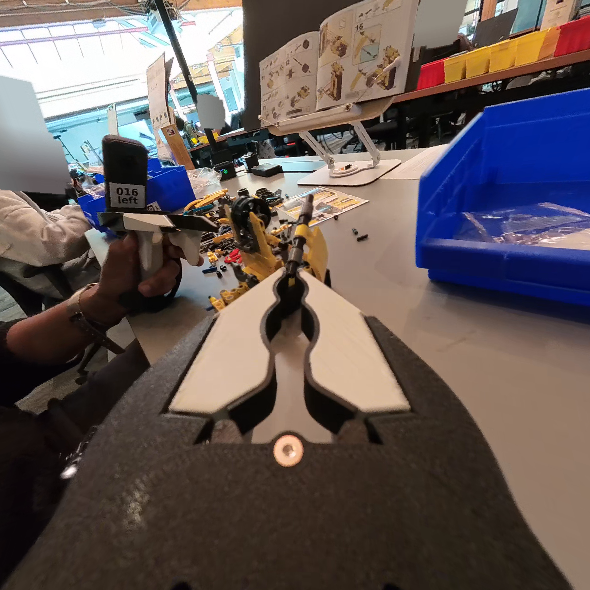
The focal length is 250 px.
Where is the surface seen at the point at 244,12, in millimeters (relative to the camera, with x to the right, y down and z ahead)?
(-120, -664, 582)

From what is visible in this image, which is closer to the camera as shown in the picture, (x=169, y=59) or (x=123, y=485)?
(x=123, y=485)

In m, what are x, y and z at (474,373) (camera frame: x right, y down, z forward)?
(0.125, 0.055, 0.173)

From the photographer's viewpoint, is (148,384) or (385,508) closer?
(385,508)

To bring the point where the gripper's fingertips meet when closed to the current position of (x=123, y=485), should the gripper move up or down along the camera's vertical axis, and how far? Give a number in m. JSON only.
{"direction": "down", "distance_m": 0.053}

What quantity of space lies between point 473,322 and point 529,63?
1.679m

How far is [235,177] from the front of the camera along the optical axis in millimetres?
959

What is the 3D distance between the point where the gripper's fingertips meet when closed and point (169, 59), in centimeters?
171.9

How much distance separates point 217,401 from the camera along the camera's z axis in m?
0.066

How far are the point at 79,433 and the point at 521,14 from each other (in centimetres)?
560.1

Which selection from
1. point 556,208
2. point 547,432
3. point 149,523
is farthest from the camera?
point 556,208

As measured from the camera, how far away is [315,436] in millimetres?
166

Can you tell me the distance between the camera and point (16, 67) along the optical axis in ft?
14.041

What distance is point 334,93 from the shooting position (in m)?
0.451

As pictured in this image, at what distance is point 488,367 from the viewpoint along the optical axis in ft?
0.570

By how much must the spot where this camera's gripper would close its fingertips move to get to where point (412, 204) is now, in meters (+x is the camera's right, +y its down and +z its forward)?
(0.193, -0.134, 0.252)

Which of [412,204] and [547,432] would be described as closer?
[547,432]

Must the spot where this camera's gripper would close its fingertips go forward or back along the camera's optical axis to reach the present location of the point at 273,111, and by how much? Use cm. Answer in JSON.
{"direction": "forward", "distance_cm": 41.9}

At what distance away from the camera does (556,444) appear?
0.133m

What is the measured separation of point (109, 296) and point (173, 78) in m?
6.095

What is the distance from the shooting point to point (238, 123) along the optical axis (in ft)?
13.311

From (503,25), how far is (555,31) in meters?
1.412

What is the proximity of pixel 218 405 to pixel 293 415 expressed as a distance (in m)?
0.132

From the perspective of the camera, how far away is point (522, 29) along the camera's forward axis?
10.757 feet

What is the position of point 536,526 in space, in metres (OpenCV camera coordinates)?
(0.110, 0.106, 0.113)

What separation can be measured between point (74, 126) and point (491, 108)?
7.055 meters

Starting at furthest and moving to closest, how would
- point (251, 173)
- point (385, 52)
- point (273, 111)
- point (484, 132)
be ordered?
point (251, 173) > point (273, 111) > point (385, 52) > point (484, 132)
